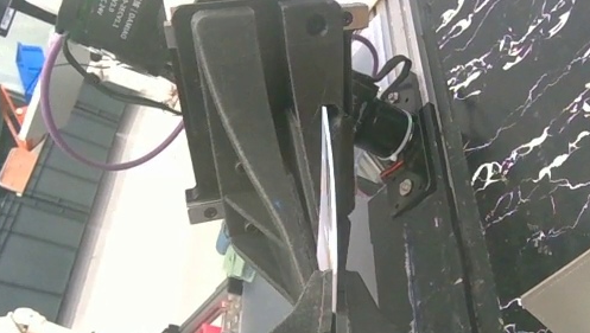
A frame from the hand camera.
### delta depth point 109,123 vs point 273,255?
~2.648m

### hey which is further back, point 234,46 or point 438,325
point 438,325

### Which one is more in the foreground, point 436,296 or point 588,256?
point 588,256

### Checking: how far is point 512,11 from my camera right now?
~0.528m

### Not the pixel distance, the real one: how far is point 588,256 from point 436,296?
~0.213m

